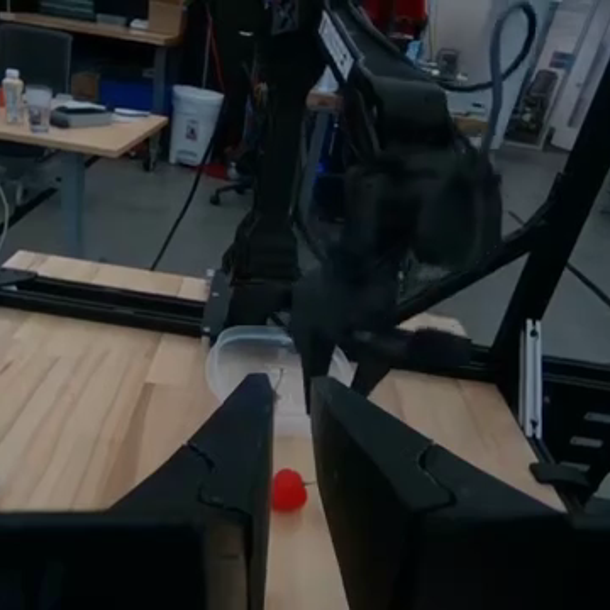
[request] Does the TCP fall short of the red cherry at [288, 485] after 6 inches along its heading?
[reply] Yes
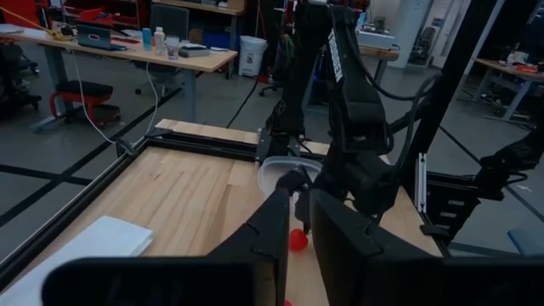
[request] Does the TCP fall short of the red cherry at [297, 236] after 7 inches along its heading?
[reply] Yes
